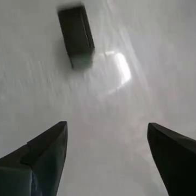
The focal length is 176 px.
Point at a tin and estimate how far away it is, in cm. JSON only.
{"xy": [76, 35], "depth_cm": 21.1}
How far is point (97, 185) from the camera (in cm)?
27.8
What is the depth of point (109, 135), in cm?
28.0
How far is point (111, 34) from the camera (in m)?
0.283
